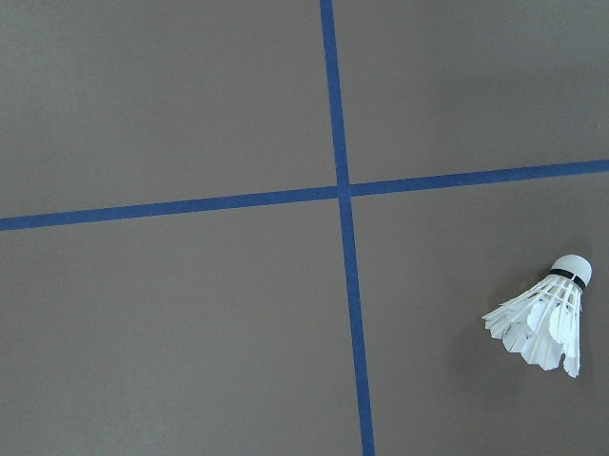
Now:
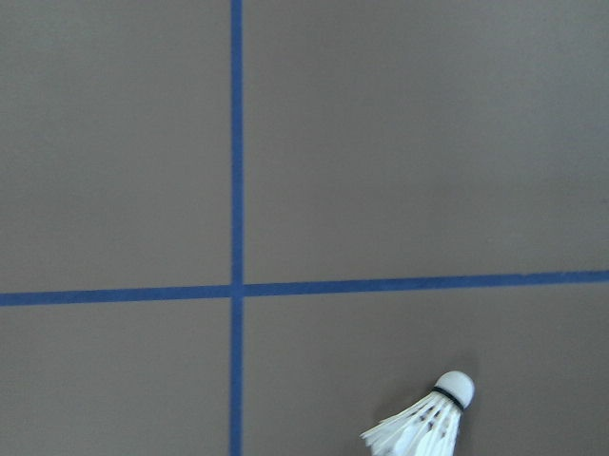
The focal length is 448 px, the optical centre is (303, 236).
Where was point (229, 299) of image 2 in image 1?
[337, 200]
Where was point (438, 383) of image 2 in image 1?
[554, 266]
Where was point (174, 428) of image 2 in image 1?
[295, 326]
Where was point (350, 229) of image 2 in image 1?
[455, 120]
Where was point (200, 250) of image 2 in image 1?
[304, 153]
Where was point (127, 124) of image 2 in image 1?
[218, 31]
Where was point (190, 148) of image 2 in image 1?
[285, 50]
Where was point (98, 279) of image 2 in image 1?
[207, 189]
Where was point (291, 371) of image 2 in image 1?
[404, 266]
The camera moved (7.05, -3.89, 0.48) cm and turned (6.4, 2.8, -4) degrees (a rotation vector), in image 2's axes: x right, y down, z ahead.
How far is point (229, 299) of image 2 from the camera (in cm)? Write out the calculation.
Match in image 1: (337, 200)
Lens distortion: small
Without the rotation = (337, 200) rotated by (-6.4, -2.8, 4) degrees = (316, 252)
Disparity in x = 316 − 229 = 87 px
Pixels from centre = 316 − 303 = 13 px
Depth = (focal length × move right − pixels from centre × move ahead) ÷ disparity = (448 × 7.05 − 13 × 0.48) ÷ 87 = (3158.4 − 6.24) ÷ 87 = 3152.16 ÷ 87 = 36.2 cm
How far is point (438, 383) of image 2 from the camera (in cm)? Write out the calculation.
Match in image 1: (554, 266)
Lens distortion: small
Without the rotation = (554, 266) rotated by (-6.4, -2.8, 4) degrees = (525, 332)
Disparity in x = 525 − 438 = 87 px
Pixels from centre = 525 − 303 = 222 px
Depth = (focal length × move right − pixels from centre × move ahead) ÷ disparity = (448 × 7.05 − 222 × 0.48) ÷ 87 = (3158.4 − 106.56) ÷ 87 = 3051.84 ÷ 87 = 35.1 cm
